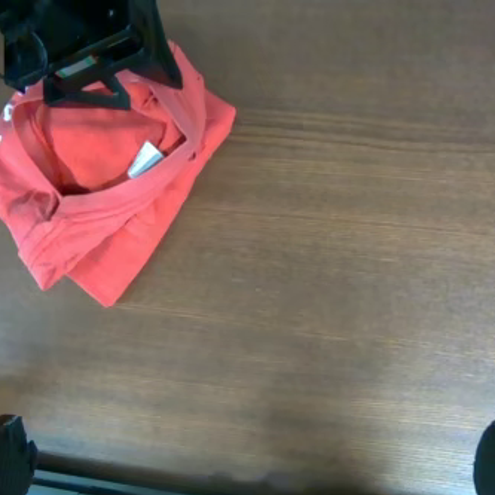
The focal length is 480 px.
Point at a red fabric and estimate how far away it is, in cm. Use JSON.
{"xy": [88, 216], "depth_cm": 40.9}
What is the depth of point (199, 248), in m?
0.462
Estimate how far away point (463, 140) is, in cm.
43.8
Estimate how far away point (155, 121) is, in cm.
42.5
